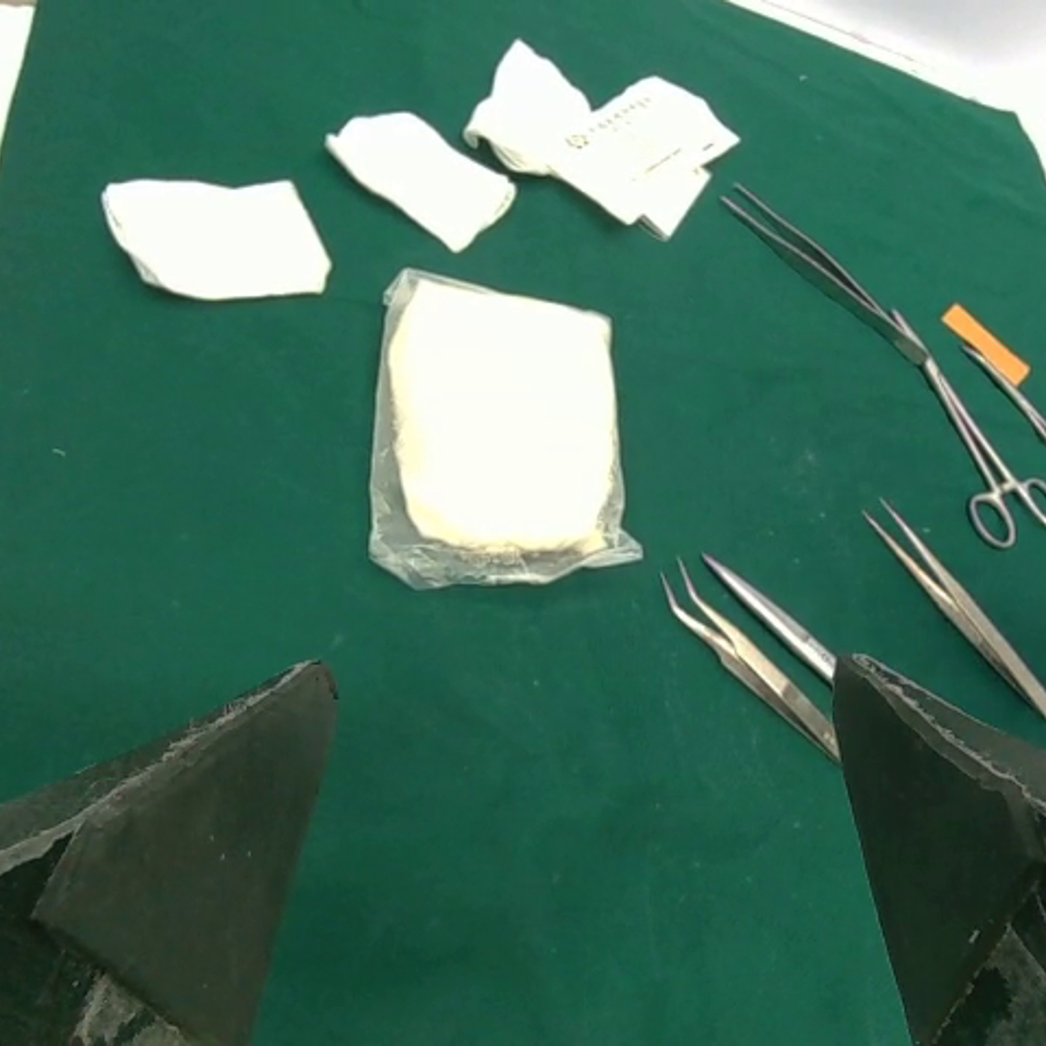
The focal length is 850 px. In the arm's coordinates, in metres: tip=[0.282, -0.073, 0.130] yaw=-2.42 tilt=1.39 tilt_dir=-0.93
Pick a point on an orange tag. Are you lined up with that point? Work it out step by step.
Orange tag: at (968, 327)
Where the gripper would land if lowered straight down: (434, 808)
Gap right in the image ≈ 0.273 m
Gap up in the image ≈ 0.290 m
Image right, in the arm's axes = (cos(yaw), sin(yaw)) = (cos(-2.42), sin(-2.42)) = (-0.751, -0.661)
Image up, in the arm's axes = (-sin(yaw), cos(yaw)) = (0.661, -0.751)
Move = gap right × image right + gap up × image up = 0.273 × (-0.751, -0.661) + 0.290 × (0.661, -0.751) = (-0.013, -0.398) m
New position = tip + move = (0.282, -0.073) + (-0.013, -0.398) = (0.269, -0.471) m
Distance to move = √((-0.013)² + (-0.398)²) = 0.398 m
Lined up (within 0.02 m)? 0.398 ≥ 0.02, so no
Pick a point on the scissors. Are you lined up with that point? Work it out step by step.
Scissors: at (992, 521)
Where the gripper would land if lowered straight down: (434, 808)
Gap right in the image ≈ 0.256 m
Gap up in the image ≈ 0.158 m
Image right, in the arm's axes = (cos(yaw), sin(yaw)) = (cos(-2.42), sin(-2.42)) = (-0.751, -0.661)
Image up, in the arm's axes = (-sin(yaw), cos(yaw)) = (0.661, -0.751)
Move = gap right × image right + gap up × image up = 0.256 × (-0.751, -0.661) + 0.158 × (0.661, -0.751) = (-0.088, -0.288) m
New position = tip + move = (0.282, -0.073) + (-0.088, -0.288) = (0.194, -0.361) m
Distance to move = √((-0.088)² + (-0.288)²) = 0.301 m
Lined up (within 0.02 m)? 0.301 ≥ 0.02, so no
